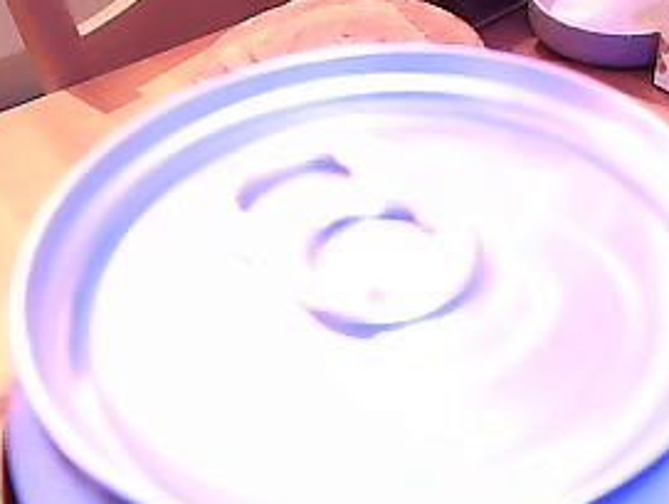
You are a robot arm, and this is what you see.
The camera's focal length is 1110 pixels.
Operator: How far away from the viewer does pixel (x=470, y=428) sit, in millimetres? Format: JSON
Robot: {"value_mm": 79}
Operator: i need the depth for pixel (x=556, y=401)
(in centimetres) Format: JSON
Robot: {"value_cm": 8.0}
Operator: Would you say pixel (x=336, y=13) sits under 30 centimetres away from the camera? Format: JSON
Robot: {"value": false}
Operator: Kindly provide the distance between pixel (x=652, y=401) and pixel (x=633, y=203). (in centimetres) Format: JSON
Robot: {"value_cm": 2.0}
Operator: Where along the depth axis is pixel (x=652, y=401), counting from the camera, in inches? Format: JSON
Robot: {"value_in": 3.1}
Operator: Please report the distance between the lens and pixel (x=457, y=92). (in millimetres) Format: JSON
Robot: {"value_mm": 105}
